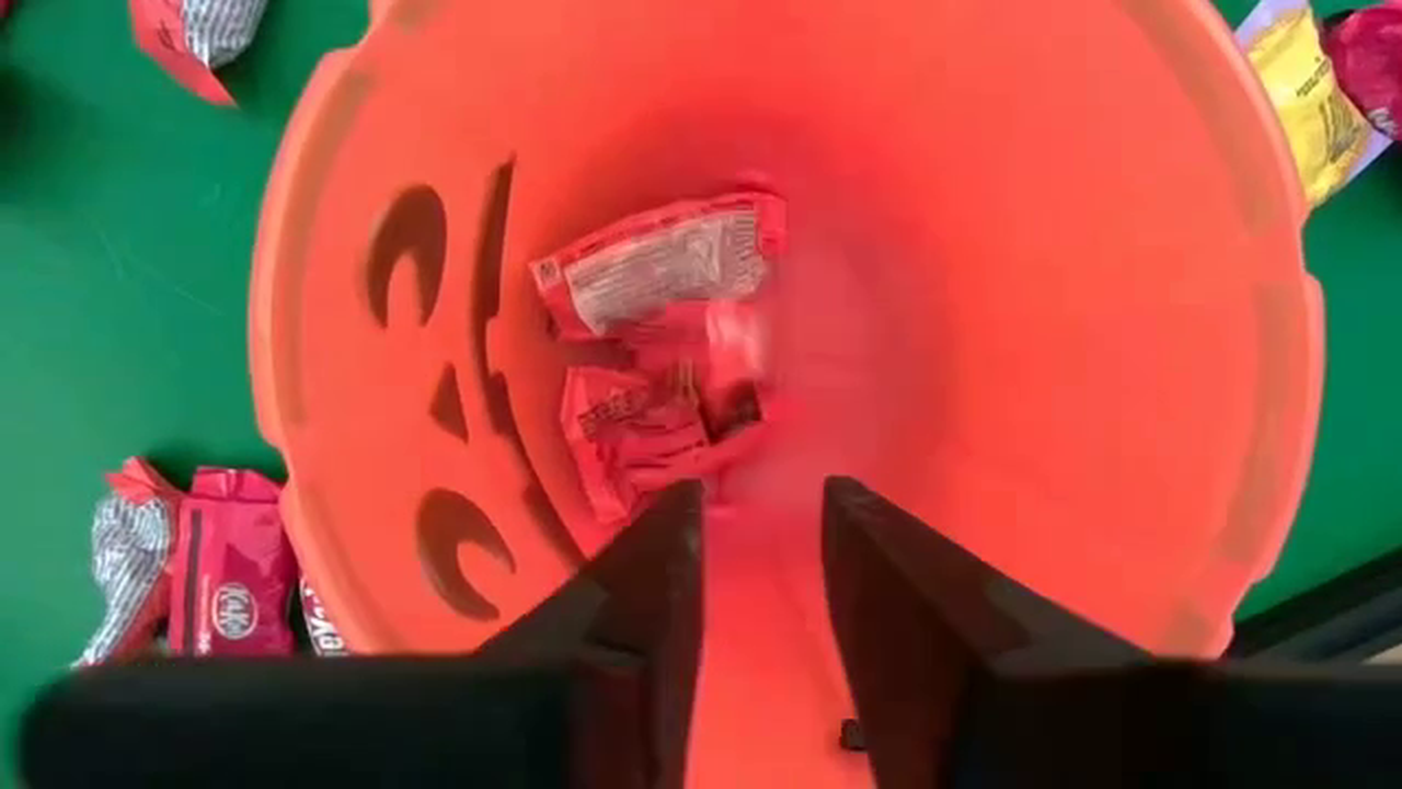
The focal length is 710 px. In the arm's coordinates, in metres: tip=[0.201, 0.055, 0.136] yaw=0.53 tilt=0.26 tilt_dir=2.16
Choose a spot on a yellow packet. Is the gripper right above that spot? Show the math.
Yellow packet: at (1322, 119)
Spot straight below the gripper: (737, 412)
Gap right in the picture ≈ 0.190 m
Gap up in the picture ≈ 0.095 m
Picture right, in the arm's axes = (cos(yaw), sin(yaw)) = (cos(0.53), sin(0.53)) = (0.863, 0.506)
Picture up, in the arm's axes = (-sin(yaw), cos(yaw)) = (-0.506, 0.863)
Move = gap right * picture right + gap up * picture up = 0.190 * (0.863, 0.506) + 0.095 * (-0.506, 0.863) = (0.116, 0.178) m
New position = tip + move = (0.201, 0.055) + (0.116, 0.178) = (0.317, 0.233) m
Length of the move = sqrt(0.116^2 + 0.178^2) = 0.212 m
Lined up (within 0.02 m)? 0.212 >= 0.02, so no
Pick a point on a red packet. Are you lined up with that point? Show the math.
Red packet: at (235, 566)
Spot straight below the gripper: (737, 412)
Gap right in the picture ≈ -0.163 m
Gap up in the picture ≈ -0.048 m
Picture right, in the arm's axes = (cos(yaw), sin(yaw)) = (cos(0.53), sin(0.53)) = (0.863, 0.506)
Picture up, in the arm's axes = (-sin(yaw), cos(yaw)) = (-0.506, 0.863)
Move = gap right * picture right + gap up * picture up = -0.163 * (0.863, 0.506) + (-0.048) * (-0.506, 0.863) = (-0.116, -0.124) m
New position = tip + move = (0.201, 0.055) + (-0.116, -0.124) = (0.085, -0.069) m
Length of the move = sqrt((-0.116)^2 + (-0.124)^2) = 0.170 m
Lined up (within 0.02 m)? 0.170 >= 0.02, so no
